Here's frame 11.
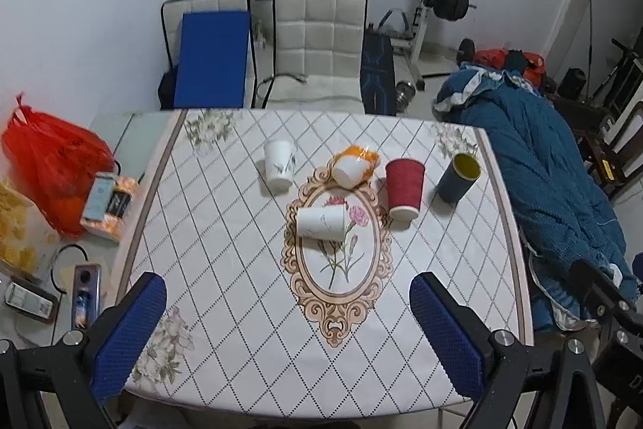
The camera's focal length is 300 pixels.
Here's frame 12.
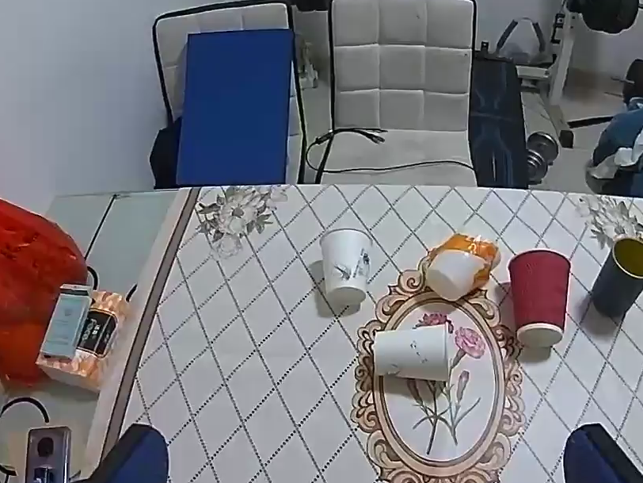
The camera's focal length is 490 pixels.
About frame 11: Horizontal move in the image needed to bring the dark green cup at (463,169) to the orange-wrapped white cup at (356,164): left.
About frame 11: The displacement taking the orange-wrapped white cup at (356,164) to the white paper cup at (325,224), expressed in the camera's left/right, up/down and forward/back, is 7 cm to the left, 11 cm down and 6 cm back.
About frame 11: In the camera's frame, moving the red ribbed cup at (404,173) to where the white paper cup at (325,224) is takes 16 cm to the left, 9 cm down and 4 cm back.
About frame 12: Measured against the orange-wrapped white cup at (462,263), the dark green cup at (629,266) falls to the right in the image.
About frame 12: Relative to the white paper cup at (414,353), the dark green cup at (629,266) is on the right in the image.
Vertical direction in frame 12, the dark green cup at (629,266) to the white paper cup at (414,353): down.
